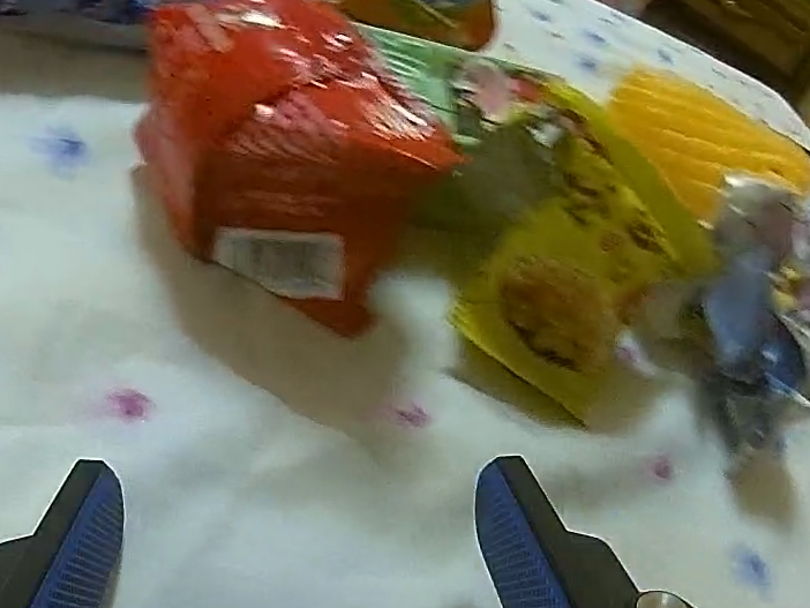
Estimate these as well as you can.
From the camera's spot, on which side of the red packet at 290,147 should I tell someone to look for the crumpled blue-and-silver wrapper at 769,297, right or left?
Right
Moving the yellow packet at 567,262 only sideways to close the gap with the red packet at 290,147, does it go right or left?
Left
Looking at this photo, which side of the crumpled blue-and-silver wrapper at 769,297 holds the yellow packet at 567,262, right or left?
Left
